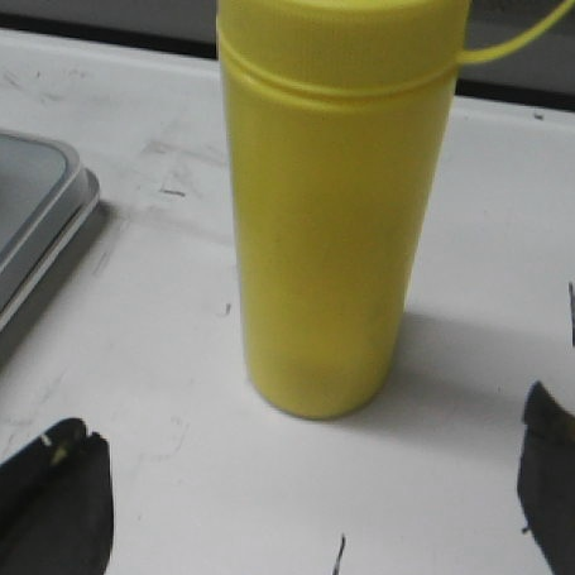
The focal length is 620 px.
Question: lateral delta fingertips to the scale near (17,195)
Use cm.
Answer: 12.9 centimetres left

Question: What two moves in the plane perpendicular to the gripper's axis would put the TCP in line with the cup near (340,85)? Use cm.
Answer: 0.6 centimetres right, 6.4 centimetres up

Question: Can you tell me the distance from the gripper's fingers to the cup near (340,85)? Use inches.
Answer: 3.2 inches

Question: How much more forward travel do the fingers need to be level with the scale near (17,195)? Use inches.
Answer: 6.9 inches

